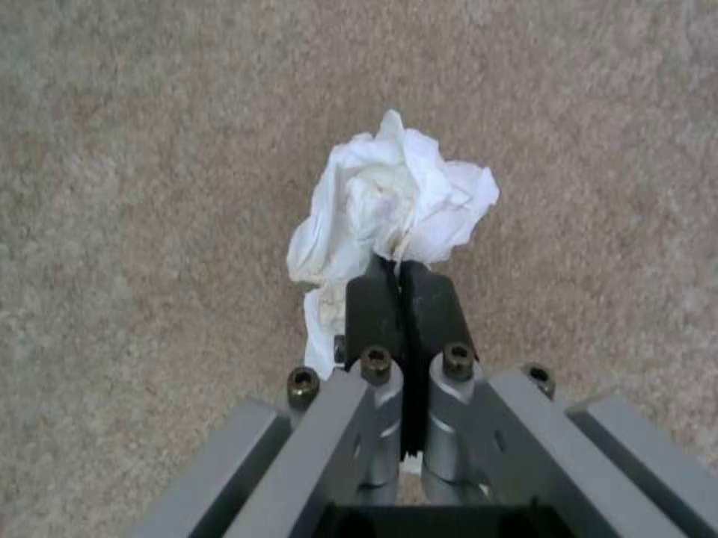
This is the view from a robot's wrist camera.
Work out whether point (428, 385) or the crumpled tissue at (390, 193) is the more distant one.
the crumpled tissue at (390, 193)
From where this photo was taken, how far away is point (300, 447)?
2.6 inches
If you measured from the camera, would point (446, 387) or point (29, 283) be closer?
point (446, 387)
